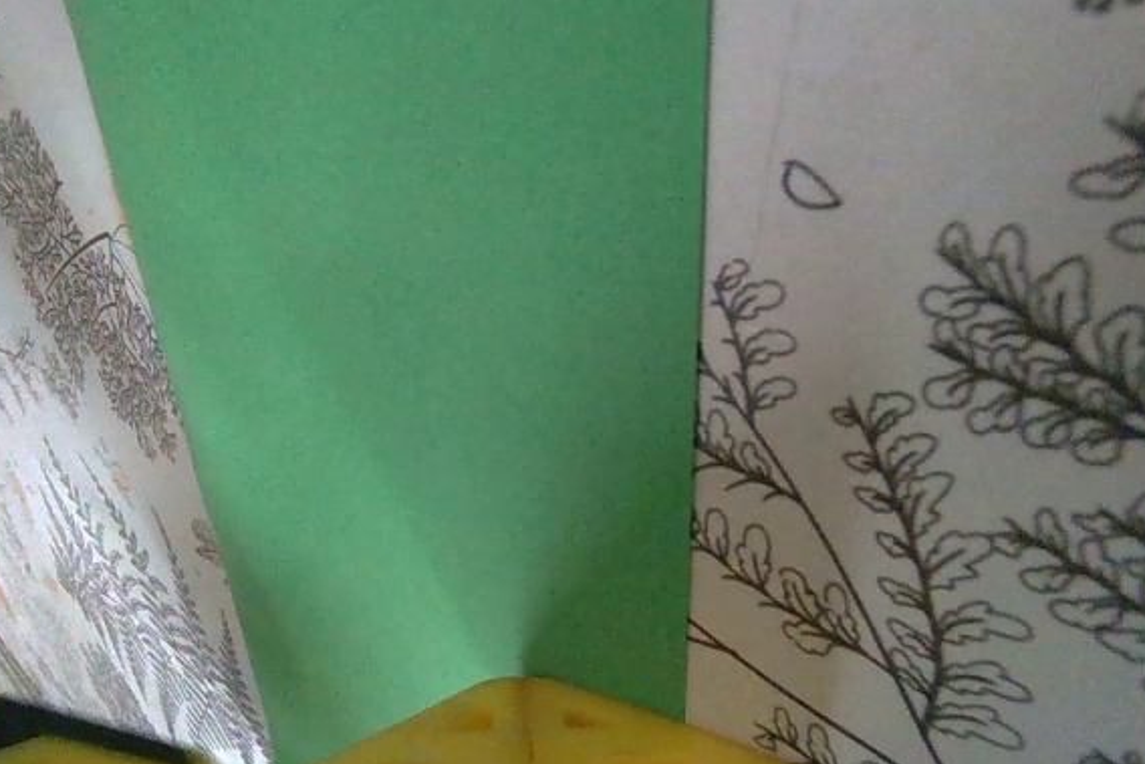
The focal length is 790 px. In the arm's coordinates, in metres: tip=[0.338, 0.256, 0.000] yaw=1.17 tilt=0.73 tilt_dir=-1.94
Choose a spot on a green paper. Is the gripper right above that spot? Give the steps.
Green paper: pixel (408, 160)
Where the gripper would land: (539, 714)
Gap right in the image: about -0.015 m
Gap up in the image: about 0.062 m
Image right, in the arm's axes = (cos(yaw), sin(yaw)) = (cos(1.17), sin(1.17)) = (0.390, 0.921)
Image up, in the arm's axes = (-sin(yaw), cos(yaw)) = (-0.921, 0.390)
Move = gap right * image right + gap up * image up = -0.015 * (0.390, 0.921) + 0.062 * (-0.921, 0.390) = (-0.063, 0.010) m
Target = tip + move = (0.338, 0.256) + (-0.063, 0.010) = (0.275, 0.266) m
Distance to move = sqrt((-0.063)^2 + 0.010^2) = 0.064 m
Lined up (within 0.02 m)? 0.064 >= 0.02, so no
